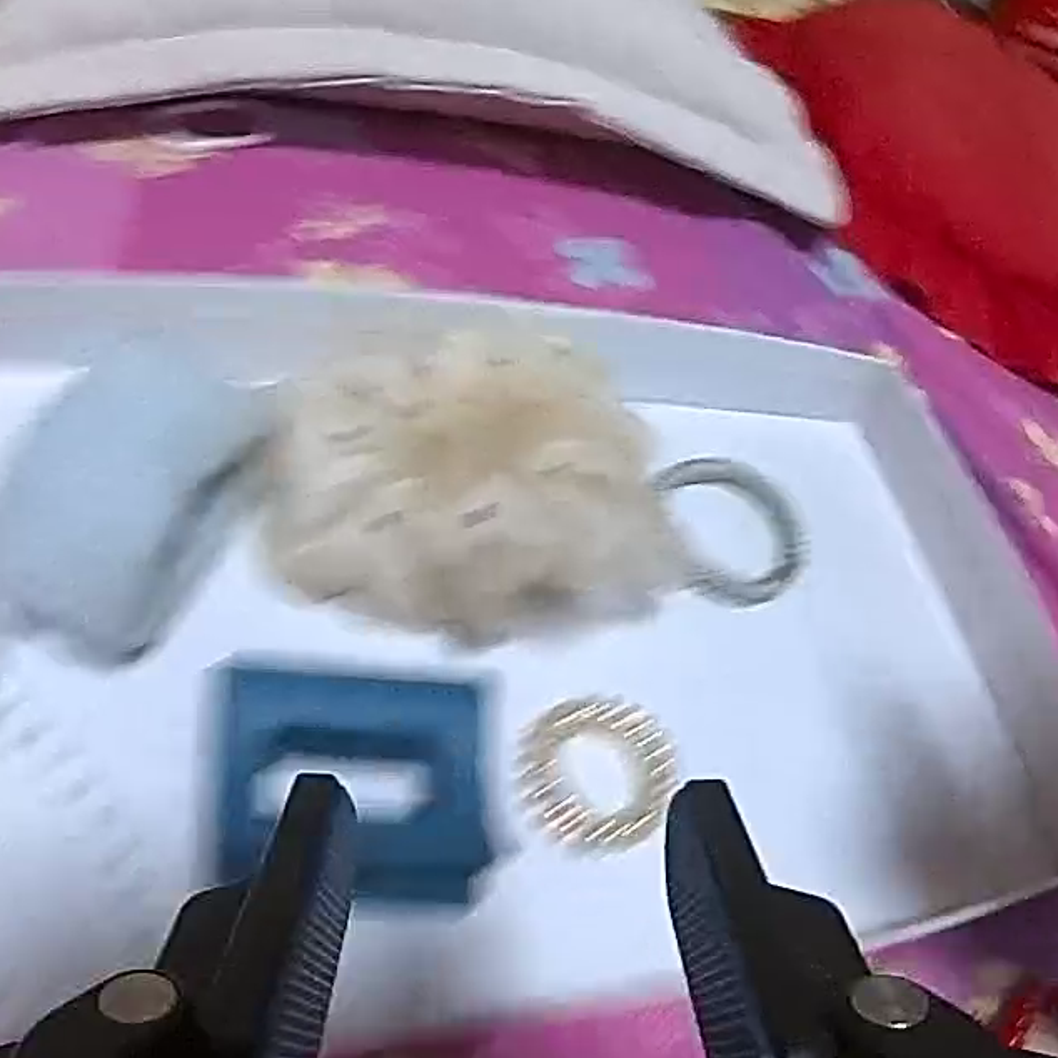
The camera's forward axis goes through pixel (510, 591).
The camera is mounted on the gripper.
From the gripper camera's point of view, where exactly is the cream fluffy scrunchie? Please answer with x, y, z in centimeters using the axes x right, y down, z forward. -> -0.9, -2.0, 25.8
